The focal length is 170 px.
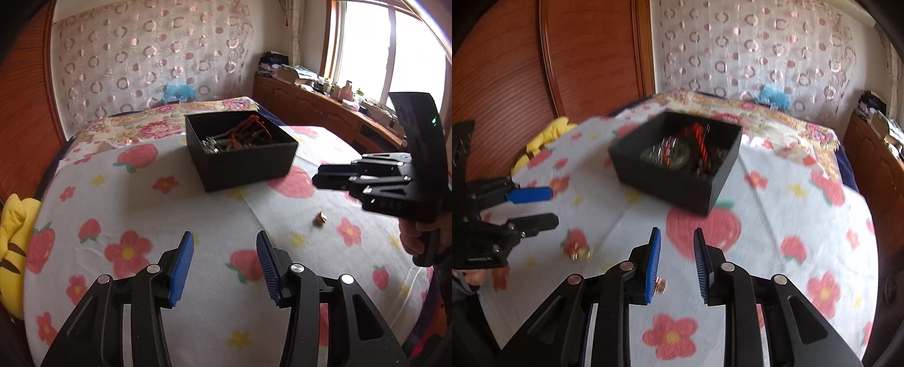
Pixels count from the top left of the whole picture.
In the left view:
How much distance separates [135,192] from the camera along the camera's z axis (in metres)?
0.205

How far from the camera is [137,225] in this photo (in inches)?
6.69

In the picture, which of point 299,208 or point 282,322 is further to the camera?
point 299,208

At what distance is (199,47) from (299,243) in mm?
2123

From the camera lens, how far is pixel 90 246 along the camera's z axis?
0.142 metres

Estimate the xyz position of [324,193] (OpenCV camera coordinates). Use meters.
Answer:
(0.146, 0.002, 0.227)

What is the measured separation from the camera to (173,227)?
0.174 meters

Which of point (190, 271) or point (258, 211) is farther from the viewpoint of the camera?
point (258, 211)

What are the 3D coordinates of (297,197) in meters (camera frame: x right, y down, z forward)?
(0.095, 0.008, 0.217)

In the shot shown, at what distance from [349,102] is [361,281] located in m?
1.485

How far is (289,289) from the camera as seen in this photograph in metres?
0.066

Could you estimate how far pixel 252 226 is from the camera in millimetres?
182

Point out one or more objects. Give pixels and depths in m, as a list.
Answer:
- black box (248, 167): 0.205 m
- strawberry-print sheet (169, 214): 0.185 m

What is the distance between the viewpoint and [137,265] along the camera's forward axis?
13.9cm

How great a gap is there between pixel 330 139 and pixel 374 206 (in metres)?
0.346

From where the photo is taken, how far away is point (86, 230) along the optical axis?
155mm

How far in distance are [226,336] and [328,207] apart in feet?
0.647

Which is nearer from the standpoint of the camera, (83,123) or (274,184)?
(274,184)
